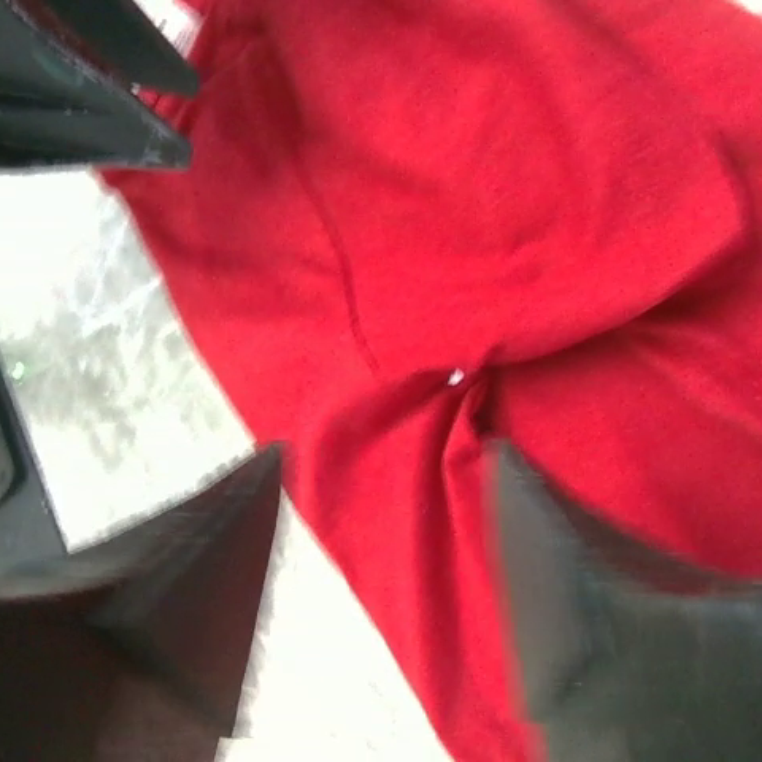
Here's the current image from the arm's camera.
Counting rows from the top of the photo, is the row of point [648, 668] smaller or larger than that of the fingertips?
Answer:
larger
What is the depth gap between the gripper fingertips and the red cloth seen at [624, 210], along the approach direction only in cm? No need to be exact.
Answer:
8
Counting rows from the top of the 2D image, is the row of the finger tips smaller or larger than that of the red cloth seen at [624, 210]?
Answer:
larger
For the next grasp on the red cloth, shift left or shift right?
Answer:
right
